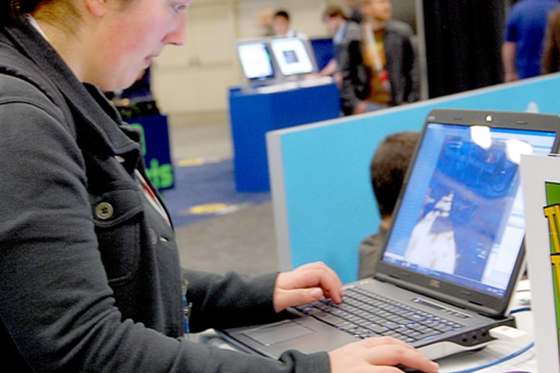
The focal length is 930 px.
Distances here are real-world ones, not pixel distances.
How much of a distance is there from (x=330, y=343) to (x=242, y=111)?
6222mm

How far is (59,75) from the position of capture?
1052 millimetres

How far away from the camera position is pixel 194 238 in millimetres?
5797

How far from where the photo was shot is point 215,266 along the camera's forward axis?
4.97 metres

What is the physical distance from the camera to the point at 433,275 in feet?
4.64

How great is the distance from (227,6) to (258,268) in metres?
10.0

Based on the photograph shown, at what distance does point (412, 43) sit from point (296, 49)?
8.33 feet

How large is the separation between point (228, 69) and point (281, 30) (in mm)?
5038

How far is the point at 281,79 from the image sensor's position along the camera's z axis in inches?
332

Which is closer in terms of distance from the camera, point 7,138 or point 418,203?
point 7,138

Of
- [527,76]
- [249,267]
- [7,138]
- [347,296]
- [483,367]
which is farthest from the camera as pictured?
[527,76]

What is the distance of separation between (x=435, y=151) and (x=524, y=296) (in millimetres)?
278

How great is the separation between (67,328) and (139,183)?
1.13 ft

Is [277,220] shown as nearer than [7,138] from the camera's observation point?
No

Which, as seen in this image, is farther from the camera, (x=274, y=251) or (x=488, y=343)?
(x=274, y=251)

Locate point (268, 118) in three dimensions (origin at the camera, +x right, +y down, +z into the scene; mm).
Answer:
(-91, -540, 7323)

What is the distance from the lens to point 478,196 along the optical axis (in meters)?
1.37

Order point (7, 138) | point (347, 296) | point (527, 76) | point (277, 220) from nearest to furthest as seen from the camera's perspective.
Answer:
point (7, 138)
point (347, 296)
point (277, 220)
point (527, 76)

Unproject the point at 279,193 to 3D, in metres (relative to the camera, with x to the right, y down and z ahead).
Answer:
(0.00, 0.02, 2.21)

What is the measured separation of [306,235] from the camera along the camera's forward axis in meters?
2.27

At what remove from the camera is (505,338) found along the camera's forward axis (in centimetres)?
130

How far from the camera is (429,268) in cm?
143

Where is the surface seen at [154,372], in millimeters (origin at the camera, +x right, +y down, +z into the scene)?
(-129, 190, 958)
